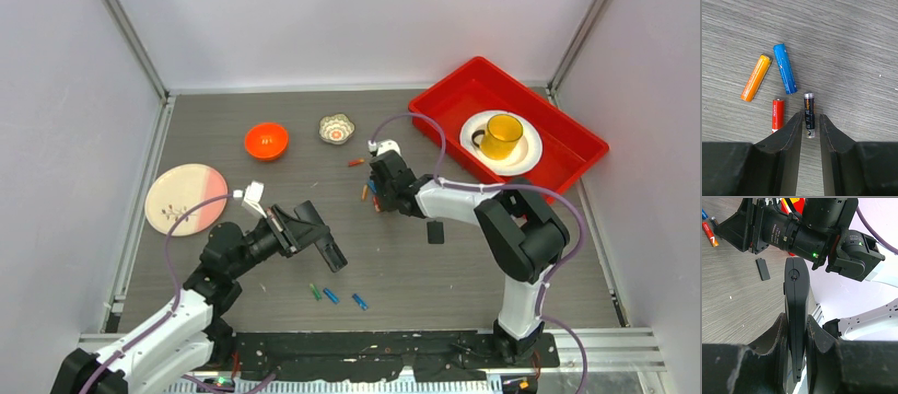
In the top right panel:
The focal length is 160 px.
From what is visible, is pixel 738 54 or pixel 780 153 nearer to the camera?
pixel 780 153

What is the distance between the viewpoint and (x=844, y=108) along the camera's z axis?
0.15 metres

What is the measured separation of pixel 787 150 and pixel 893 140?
132 millimetres

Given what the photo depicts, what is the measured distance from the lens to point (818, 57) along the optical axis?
0.467 ft

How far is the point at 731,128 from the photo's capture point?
15.6cm

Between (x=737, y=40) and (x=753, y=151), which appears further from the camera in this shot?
(x=737, y=40)

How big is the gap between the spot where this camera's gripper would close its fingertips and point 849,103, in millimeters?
39

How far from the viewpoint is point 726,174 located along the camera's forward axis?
0.102 ft

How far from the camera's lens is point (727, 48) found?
0.472 ft

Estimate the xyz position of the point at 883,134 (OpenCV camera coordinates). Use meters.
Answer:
(0.083, 0.037, 0.153)

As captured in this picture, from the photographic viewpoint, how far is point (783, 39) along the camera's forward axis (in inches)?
5.54

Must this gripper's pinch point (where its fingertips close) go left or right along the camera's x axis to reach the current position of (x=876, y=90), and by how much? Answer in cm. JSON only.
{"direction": "right", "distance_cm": 6.2}

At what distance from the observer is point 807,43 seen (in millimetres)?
141

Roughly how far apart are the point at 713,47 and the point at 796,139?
0.356 feet

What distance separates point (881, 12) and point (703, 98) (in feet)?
0.58

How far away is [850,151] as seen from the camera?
0.129 ft

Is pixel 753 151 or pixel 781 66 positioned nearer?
pixel 753 151

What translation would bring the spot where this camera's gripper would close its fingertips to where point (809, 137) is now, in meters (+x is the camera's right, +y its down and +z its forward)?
(-0.001, 0.019, 0.002)

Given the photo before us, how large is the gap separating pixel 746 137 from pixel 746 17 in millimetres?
108

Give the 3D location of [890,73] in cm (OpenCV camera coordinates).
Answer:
(8.4, -2.3, 14.2)

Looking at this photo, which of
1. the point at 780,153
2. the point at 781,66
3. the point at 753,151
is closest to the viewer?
the point at 753,151

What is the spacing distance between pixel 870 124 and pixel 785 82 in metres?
0.09

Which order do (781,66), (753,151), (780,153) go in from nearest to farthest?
1. (753,151)
2. (780,153)
3. (781,66)

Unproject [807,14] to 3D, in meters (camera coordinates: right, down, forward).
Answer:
(0.007, -0.072, 0.136)

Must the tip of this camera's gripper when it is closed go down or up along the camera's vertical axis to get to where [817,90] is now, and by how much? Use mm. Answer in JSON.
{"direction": "up", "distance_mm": 25}

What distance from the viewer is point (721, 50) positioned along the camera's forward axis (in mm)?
144

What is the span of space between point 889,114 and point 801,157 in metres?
0.10
